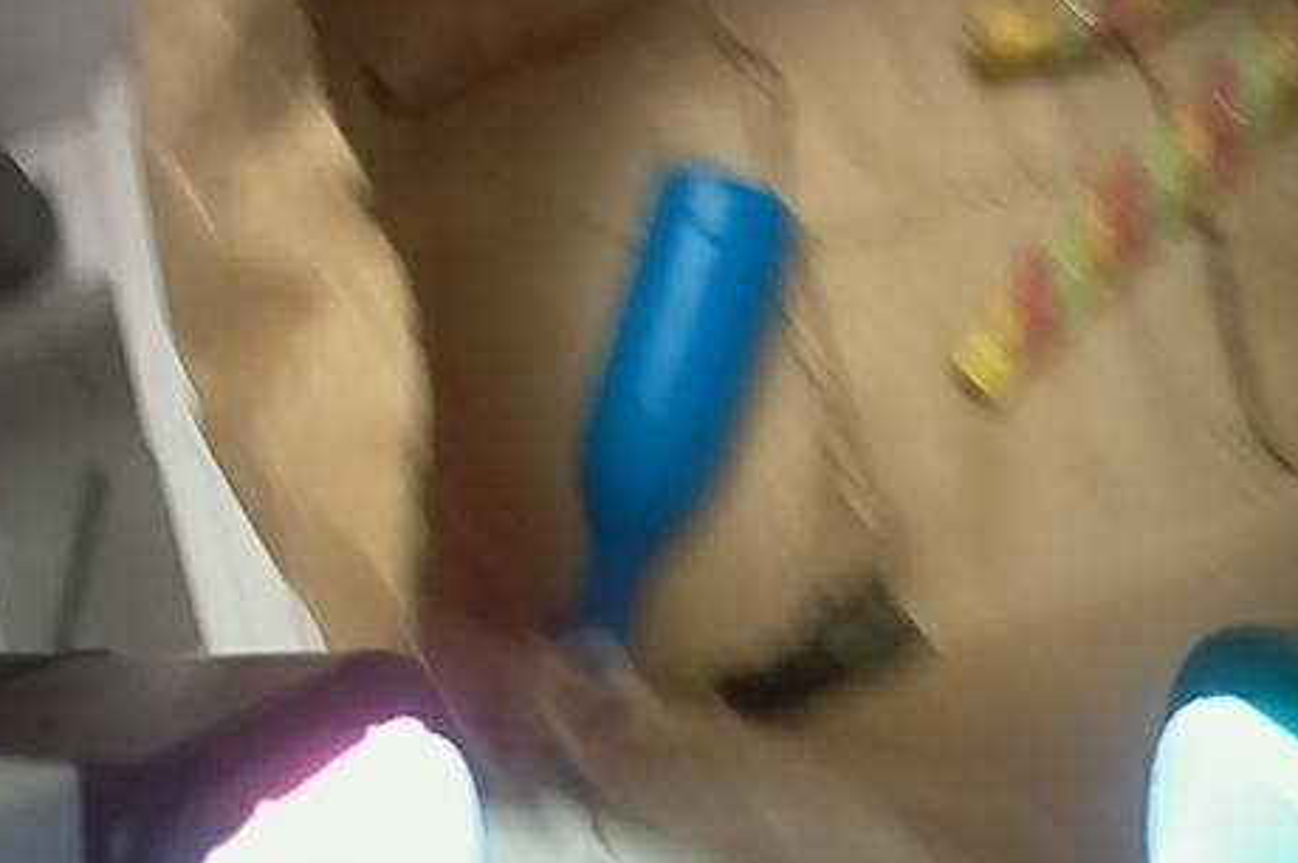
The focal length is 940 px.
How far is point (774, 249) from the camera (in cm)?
23.0
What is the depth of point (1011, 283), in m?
0.243
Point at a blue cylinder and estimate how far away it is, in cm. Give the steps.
Location: (698, 311)
Edge pixels: (598, 631), (738, 181)
Size in the image = √((738 - 598)² + (631 - 181)²) = 471 px
Real size ≈ 11.6 cm
Distance from the camera = focal length · real size / size in the image = 940 · 11.6 / 471 = 23.2 cm
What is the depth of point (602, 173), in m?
0.251
